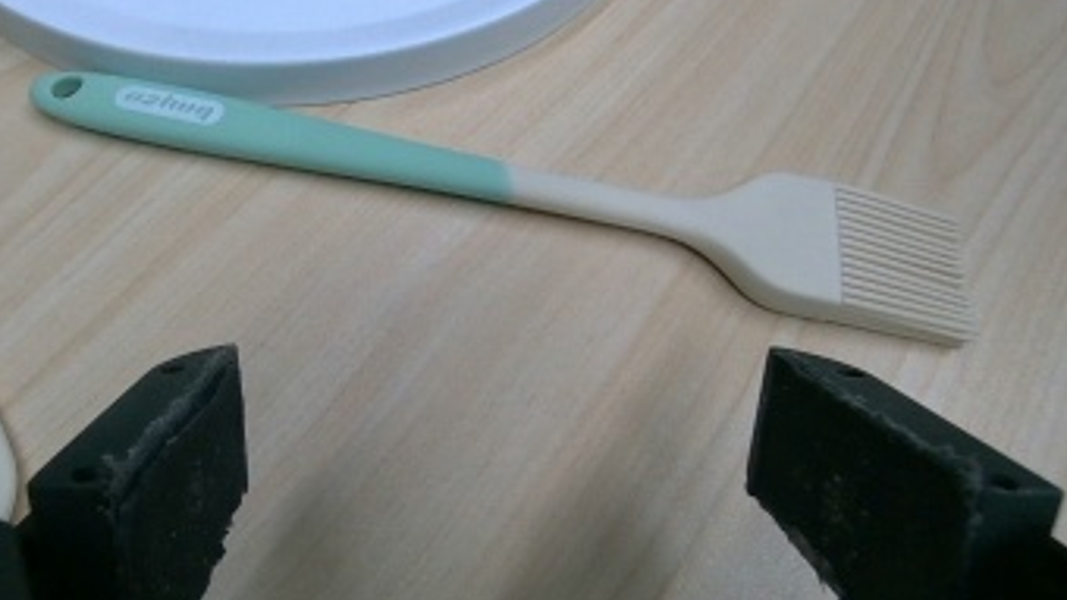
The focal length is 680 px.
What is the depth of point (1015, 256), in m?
0.148
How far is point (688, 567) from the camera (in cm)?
11.7
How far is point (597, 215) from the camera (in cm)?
14.3
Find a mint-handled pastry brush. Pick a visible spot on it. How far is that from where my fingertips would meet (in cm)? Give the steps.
Where the fingertips would meet: at (497, 388), depth: about 11.4 cm
Mint-handled pastry brush: at (842, 256), depth: about 13.6 cm
Forward = object depth - fingertip depth = 13.6 - 11.4 = 2.2 cm
Right of the fingertips: about 7.1 cm
Down from the fingertips: about -2.5 cm
Straight-line distance = sqrt(forward^2 + right^2 + down^2) = sqrt(2.2^2 + 7.1^2 + (-2.5)^2) = 7.8 cm
